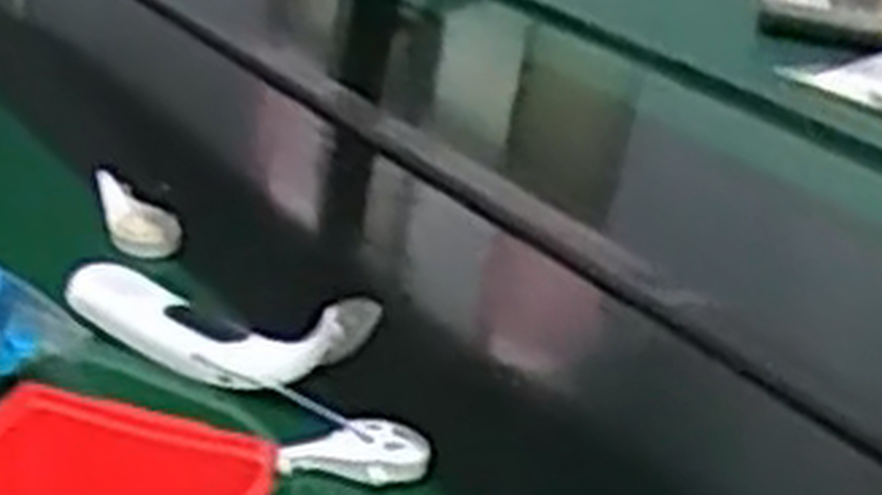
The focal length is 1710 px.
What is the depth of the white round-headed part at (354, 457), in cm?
87.2
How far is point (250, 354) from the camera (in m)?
0.93
